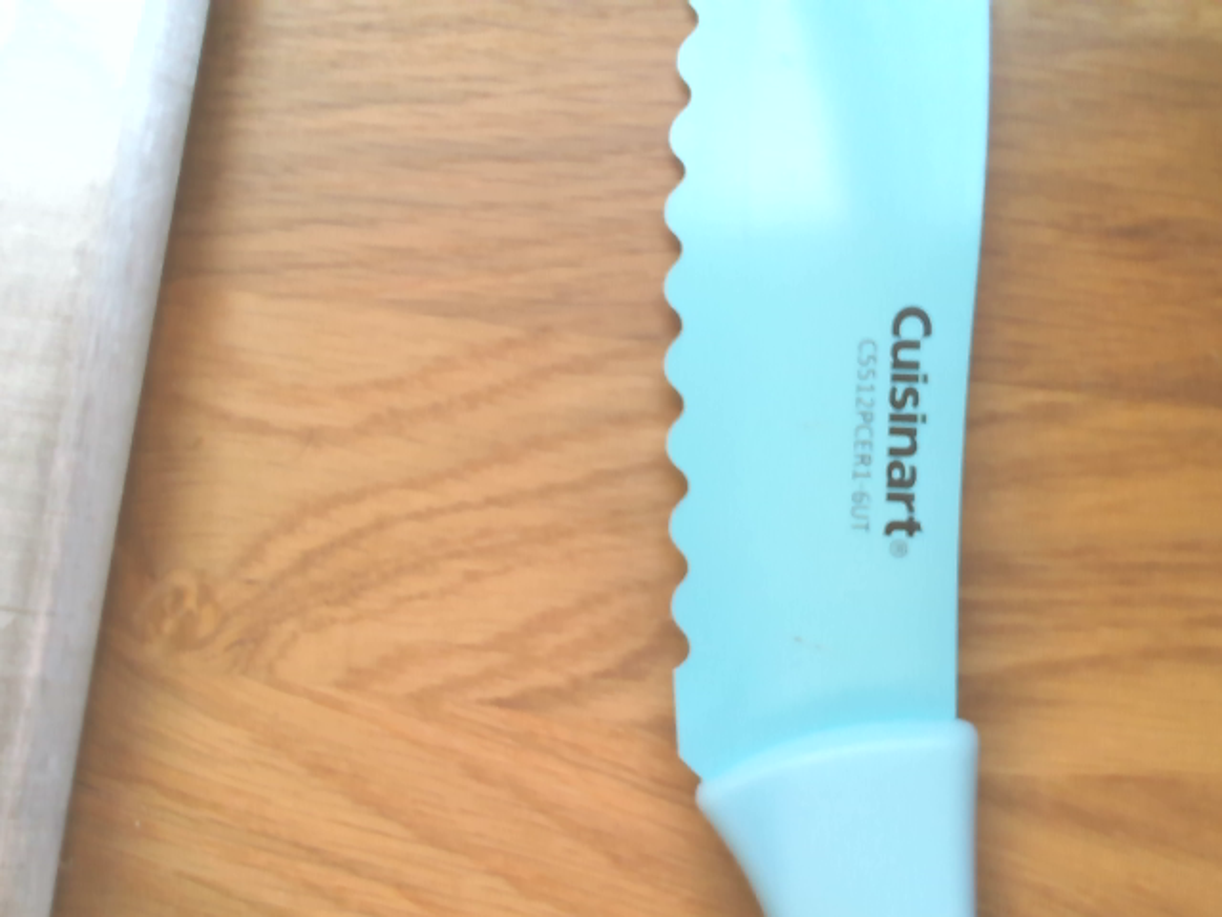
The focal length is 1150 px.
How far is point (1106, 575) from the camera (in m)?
0.148
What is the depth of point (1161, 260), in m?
0.151
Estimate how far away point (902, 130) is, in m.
0.142
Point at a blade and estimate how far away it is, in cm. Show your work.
Pixel: (820, 381)
Opposite edges: (675, 385), (965, 390)
Size in the image = √((965 − 675)² + (390 − 385)²) = 290 px
Physical size ≈ 3.5 cm
Distance = focal length × physical size / size in the image = 1150 × 3.5 / 290 = 13.9 cm
